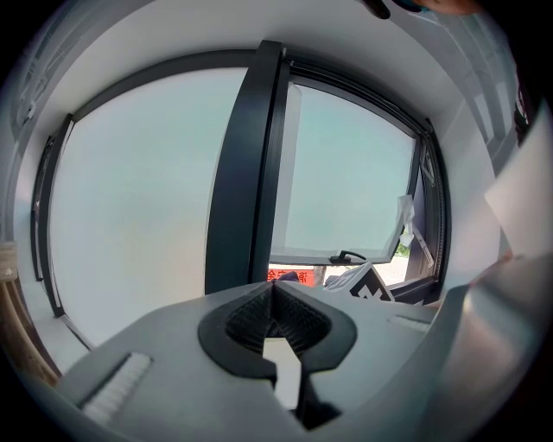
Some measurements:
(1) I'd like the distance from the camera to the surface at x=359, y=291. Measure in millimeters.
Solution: 114
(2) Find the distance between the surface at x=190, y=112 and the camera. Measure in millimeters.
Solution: 361
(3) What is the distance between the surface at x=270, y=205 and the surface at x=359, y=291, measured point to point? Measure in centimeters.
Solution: 19.4
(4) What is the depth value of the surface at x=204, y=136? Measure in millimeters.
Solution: 373
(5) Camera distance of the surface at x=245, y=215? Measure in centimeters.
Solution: 21.6
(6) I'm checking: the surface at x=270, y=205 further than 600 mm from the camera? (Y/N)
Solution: N.
